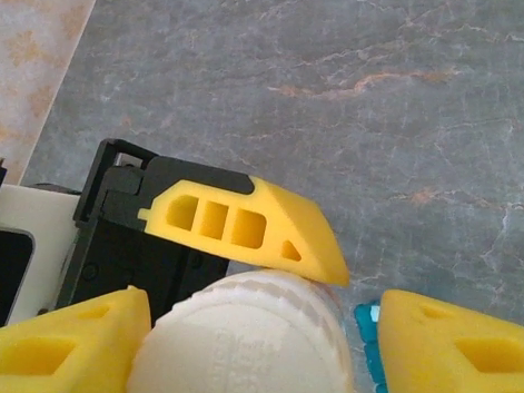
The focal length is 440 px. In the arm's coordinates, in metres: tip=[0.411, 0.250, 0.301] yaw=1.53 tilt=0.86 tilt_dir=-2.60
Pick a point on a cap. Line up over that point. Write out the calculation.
Cap: at (238, 345)
Spot straight below the gripper: (266, 310)
Error right in the picture ~ 0.002 m
Error up in the picture ~ -0.005 m
Picture right, in the arm's axes = (cos(yaw), sin(yaw)) = (cos(1.53), sin(1.53)) = (0.041, 0.999)
Picture up, in the arm's axes = (-sin(yaw), cos(yaw)) = (-0.999, 0.041)
Move = error right * picture right + error up * picture up = 0.002 * (0.041, 0.999) + (-0.005) * (-0.999, 0.041) = (0.005, 0.002) m
Target = tip + move = (0.411, 0.250) + (0.005, 0.002) = (0.416, 0.252) m
Length of the move = sqrt(0.005**2 + 0.002**2) = 0.005 m
Lined up before the move (within 0.02 m)? 0.005 < 0.02, so yes
